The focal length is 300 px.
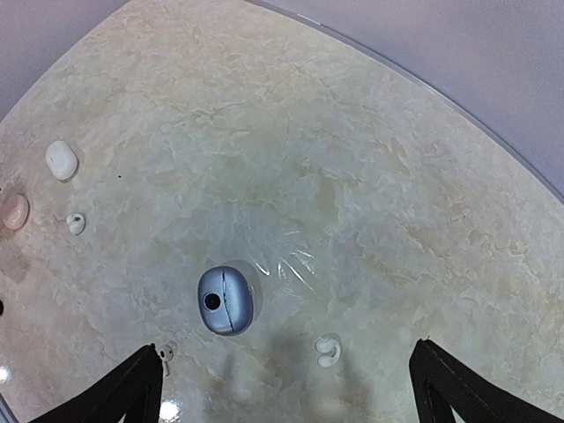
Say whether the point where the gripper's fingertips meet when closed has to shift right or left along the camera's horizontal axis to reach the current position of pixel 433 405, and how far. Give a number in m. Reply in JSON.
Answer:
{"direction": "right", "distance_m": 0.048}

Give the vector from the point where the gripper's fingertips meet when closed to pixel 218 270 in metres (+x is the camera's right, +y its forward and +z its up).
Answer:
(-0.058, 0.166, -0.001)

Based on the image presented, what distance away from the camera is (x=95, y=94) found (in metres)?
0.370

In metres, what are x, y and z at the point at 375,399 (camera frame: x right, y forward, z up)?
(0.088, 0.238, -0.180)

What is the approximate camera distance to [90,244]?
0.971 feet

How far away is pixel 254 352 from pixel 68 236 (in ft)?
0.846

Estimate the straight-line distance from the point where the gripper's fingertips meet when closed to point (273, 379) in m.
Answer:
0.188

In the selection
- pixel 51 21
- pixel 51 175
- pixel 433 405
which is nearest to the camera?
pixel 433 405

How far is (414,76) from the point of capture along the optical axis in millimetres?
362

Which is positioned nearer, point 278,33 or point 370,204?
point 370,204

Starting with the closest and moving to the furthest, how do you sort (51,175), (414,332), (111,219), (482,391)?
(482,391)
(414,332)
(111,219)
(51,175)

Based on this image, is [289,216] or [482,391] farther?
[289,216]

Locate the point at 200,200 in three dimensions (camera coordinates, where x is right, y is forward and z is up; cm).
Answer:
(-8.7, 30.8, 1.0)

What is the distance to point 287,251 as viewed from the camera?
288 millimetres

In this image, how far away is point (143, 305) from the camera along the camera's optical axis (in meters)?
0.274

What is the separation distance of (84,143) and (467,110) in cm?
52.9

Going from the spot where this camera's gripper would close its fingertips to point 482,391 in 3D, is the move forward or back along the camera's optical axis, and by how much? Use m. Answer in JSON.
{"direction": "back", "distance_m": 0.038}

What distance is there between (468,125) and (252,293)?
335 mm

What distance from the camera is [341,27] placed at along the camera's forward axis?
38.7cm

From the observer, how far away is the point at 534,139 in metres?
0.292

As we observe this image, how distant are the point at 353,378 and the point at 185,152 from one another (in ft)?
0.976

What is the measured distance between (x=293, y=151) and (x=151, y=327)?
239mm

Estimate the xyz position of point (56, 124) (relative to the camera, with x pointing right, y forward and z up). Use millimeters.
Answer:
(-347, 358, 131)

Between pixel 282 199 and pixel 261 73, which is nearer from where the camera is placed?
pixel 282 199

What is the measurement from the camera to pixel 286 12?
0.412 meters

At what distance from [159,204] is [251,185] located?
4.05 inches

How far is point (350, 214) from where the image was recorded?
0.979 feet
